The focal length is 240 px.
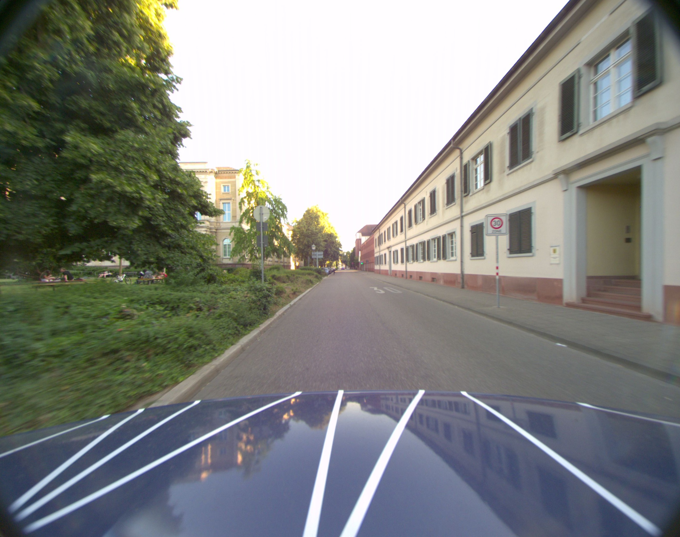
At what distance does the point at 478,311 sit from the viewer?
7.81 metres

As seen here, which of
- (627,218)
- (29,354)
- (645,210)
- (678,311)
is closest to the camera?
(29,354)

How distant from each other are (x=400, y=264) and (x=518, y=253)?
18.1 m

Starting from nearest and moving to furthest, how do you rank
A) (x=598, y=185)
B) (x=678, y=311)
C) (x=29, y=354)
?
(x=29, y=354) → (x=678, y=311) → (x=598, y=185)

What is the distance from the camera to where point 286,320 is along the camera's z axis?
7.56 meters

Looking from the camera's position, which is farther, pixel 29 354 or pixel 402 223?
pixel 402 223

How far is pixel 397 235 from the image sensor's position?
2820cm

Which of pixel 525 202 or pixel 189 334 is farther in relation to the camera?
pixel 525 202

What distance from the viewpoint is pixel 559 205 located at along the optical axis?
7312mm

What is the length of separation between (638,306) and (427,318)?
482 centimetres

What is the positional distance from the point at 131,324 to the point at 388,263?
31.5m

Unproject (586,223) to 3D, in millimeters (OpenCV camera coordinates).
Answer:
(6975, -1369, 6779)

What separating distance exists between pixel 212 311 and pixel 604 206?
36.2 ft

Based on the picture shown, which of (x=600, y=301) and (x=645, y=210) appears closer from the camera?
(x=645, y=210)

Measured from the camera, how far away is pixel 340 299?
480 inches

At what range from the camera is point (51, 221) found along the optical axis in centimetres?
646

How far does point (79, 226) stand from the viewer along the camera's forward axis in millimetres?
6795

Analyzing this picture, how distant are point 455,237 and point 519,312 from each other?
7929 mm

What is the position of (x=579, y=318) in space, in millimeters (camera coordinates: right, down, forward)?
(6260, 1238, 6273)

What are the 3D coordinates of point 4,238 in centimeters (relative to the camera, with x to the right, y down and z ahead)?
(-777, -76, 550)

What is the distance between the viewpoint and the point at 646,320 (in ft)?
17.2

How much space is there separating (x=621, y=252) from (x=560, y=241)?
1.46 m

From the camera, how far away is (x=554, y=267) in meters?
7.52
